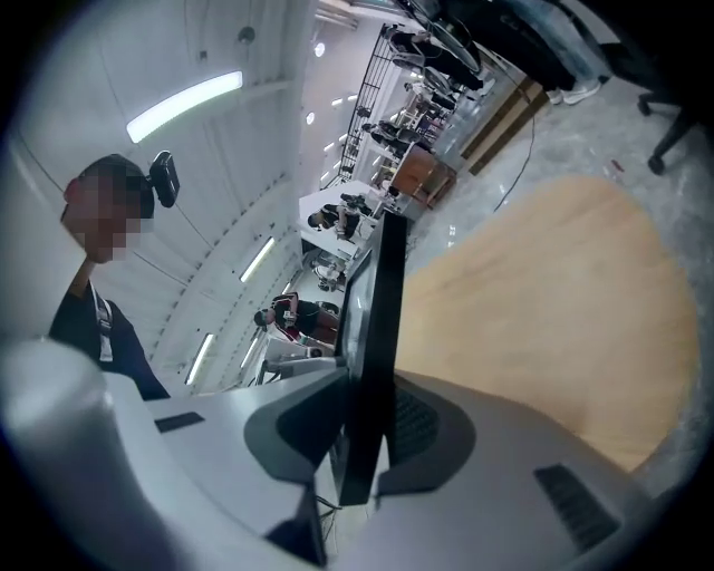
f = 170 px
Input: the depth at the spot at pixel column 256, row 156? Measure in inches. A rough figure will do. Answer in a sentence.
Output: The camera is separated from the spot at pixel column 256, row 156 by 80 inches.
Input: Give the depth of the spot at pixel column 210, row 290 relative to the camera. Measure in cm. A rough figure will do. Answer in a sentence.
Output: From the lens, the spot at pixel column 210, row 290 is about 249 centimetres away.
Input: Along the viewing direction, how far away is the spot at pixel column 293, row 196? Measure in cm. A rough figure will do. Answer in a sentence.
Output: The spot at pixel column 293, row 196 sits 354 centimetres from the camera.
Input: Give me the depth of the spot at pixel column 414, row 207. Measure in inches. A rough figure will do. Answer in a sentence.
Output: The distance between the lens and the spot at pixel column 414, row 207 is 107 inches.
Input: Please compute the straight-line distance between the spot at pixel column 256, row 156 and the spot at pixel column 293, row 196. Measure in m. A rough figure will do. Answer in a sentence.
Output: Between the spot at pixel column 256, row 156 and the spot at pixel column 293, row 196, the distance is 1.51 metres.
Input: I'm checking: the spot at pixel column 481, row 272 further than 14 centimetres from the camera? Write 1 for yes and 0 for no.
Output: 1
